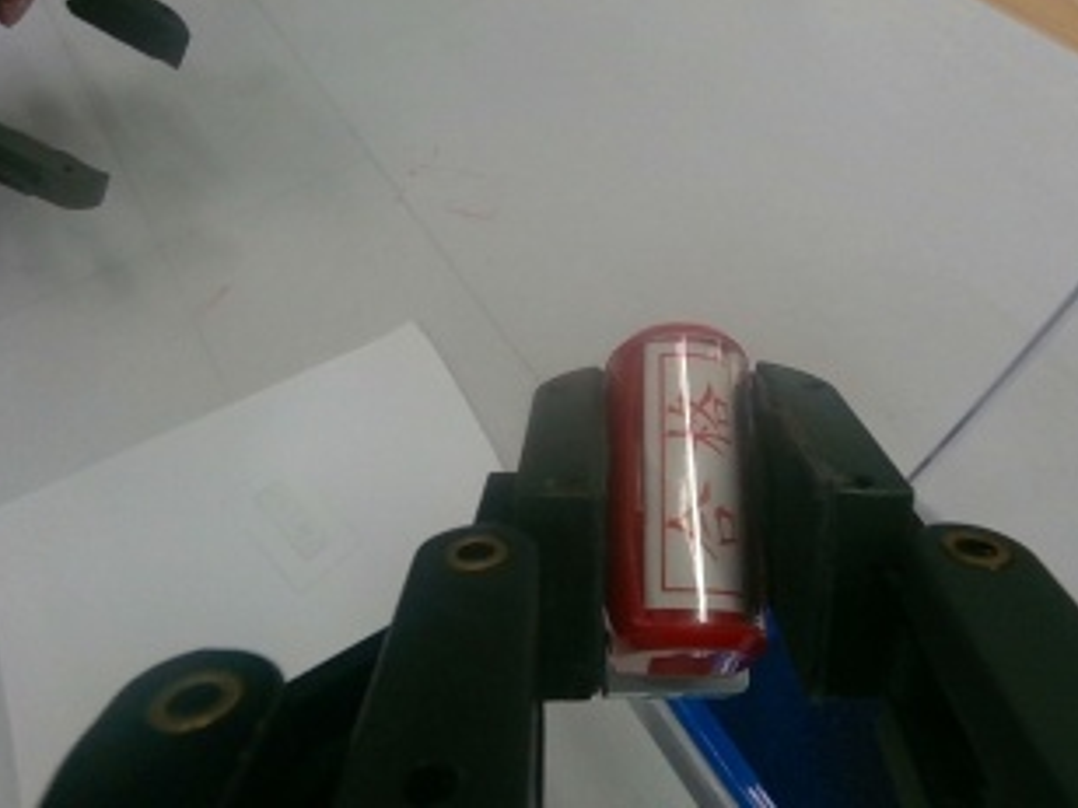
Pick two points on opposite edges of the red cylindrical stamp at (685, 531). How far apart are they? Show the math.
True size ≈ 4.6 cm
Opposite edges: (683, 326), (688, 676)
Apparent size = √((688 − 683)² + (676 − 326)²) = 350 px
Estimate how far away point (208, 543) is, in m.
0.228
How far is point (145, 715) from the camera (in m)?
0.055
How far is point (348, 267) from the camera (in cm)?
29.1
